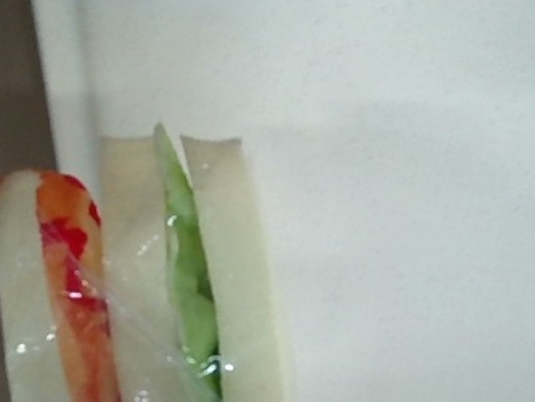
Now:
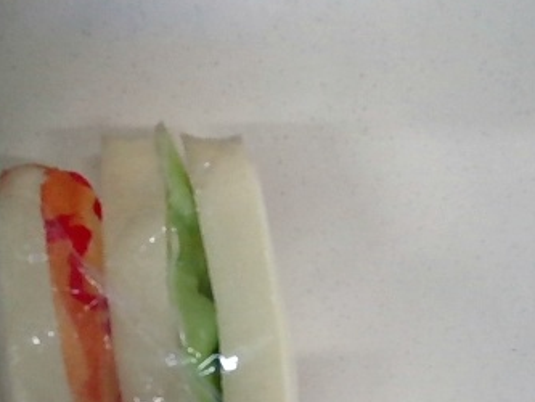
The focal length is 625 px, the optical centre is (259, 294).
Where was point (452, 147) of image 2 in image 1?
[481, 22]
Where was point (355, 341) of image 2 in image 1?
[390, 187]
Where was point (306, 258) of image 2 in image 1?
[356, 109]
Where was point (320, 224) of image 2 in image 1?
[370, 80]
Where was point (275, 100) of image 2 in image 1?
out of view
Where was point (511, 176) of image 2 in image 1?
[528, 51]
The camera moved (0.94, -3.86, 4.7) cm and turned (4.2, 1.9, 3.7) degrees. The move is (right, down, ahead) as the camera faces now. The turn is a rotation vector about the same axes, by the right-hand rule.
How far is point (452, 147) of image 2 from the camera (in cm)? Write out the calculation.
Match in image 1: (481, 22)
Lens distortion: small
Without the rotation = (481, 22) rotated by (-4.2, -1.9, -3.7) degrees = (436, 65)
Disparity in y = 65 - 147 = -82 px
Pixels from centre = 65 - 294 = -229 px
Depth = (focal length · move down - pixels from centre · move ahead) / disparity = (625 · (-3.86) - (-229) · 4.7) / (-82) = (-2412.5 - (-1076.3)) / (-82) = -1336.2 / (-82) = 16.3 cm
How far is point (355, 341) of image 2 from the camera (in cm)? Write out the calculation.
Match in image 1: (390, 187)
Lens distortion: small
Without the rotation = (390, 187) rotated by (-4.2, -1.9, -3.7) degrees = (362, 227)
Disparity in y = 227 - 341 = -114 px
Pixels from centre = 227 - 294 = -67 px
Depth = (focal length · move down - pixels from centre · move ahead) / disparity = (625 · (-3.86) - (-67) · 4.7) / (-114) = (-2412.5 - (-314.9)) / (-114) = -2097.6 / (-114) = 18.4 cm
